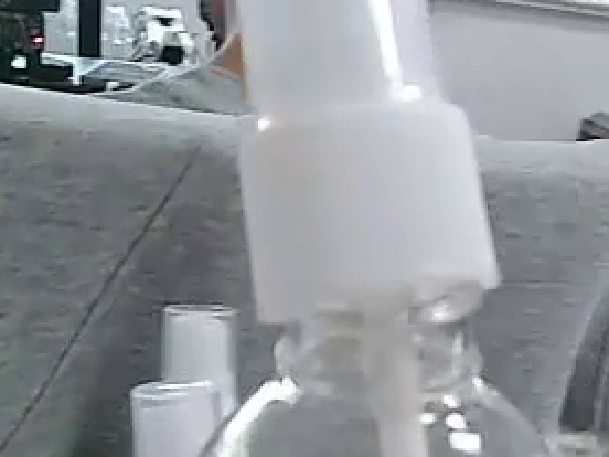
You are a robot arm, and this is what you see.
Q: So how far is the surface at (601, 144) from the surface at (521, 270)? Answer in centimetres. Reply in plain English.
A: Straight-line distance, the surface at (601, 144) to the surface at (521, 270): 6.7 centimetres.
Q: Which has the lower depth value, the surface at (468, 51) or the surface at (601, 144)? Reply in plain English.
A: Comparing the surface at (468, 51) and the surface at (601, 144), the smaller distance from the camera belongs to the surface at (601, 144).
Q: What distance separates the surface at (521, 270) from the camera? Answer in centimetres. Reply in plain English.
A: In camera coordinates, the surface at (521, 270) has a depth of 42.4 centimetres.
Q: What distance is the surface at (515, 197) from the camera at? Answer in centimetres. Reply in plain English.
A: In this image, the depth of the surface at (515, 197) is roughly 41.4 centimetres.
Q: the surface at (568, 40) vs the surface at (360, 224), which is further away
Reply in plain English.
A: As for the surface at (568, 40) and the surface at (360, 224), the farther away is the surface at (568, 40).
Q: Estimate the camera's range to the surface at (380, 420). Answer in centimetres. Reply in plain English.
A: As far as I can tell, the surface at (380, 420) is 9.4 centimetres from the camera.
